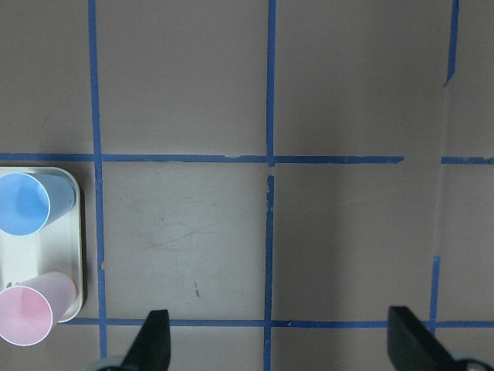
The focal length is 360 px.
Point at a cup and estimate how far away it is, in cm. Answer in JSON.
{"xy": [33, 304], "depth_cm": 46.2}
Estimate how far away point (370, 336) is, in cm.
52.8
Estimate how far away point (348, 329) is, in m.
0.53
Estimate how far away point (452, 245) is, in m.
0.51
